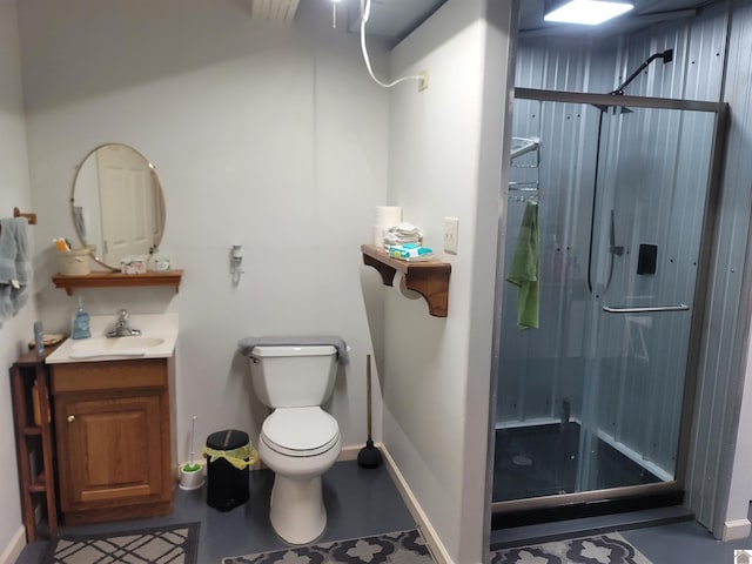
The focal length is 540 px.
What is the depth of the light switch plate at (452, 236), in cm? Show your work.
Endpoints: (452, 217), (450, 254)
Actual size ≈ 14.4 cm
Size in the image = √((452 - 450)² + (254 - 217)²) = 37 px
Distance = focal length · actual size / size in the image = 540 · 14.4 / 37 = 210.2 cm
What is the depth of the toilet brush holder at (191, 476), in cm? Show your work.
Endpoints: (191, 463), (191, 490)
Actual size ≈ 14.1 cm
Size in the image = 490 - 463 = 27 px
Distance = focal length · actual size / size in the image = 540 · 14.1 / 27 = 282.0 cm
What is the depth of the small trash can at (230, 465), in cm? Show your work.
Endpoints: (228, 429), (232, 509)
Actual size ≈ 39.0 cm
Size in the image = √((232 - 228)² + (509 - 429)²) = 80 px
Distance = focal length · actual size / size in the image = 540 · 39.0 / 80 = 263.2 cm
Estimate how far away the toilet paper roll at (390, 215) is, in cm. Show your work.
Endpoints: (375, 216), (401, 216)
Actual size ≈ 13.2 cm
Size in the image = 401 - 375 = 26 px
Distance = focal length · actual size / size in the image = 540 · 13.2 / 26 = 274.2 cm
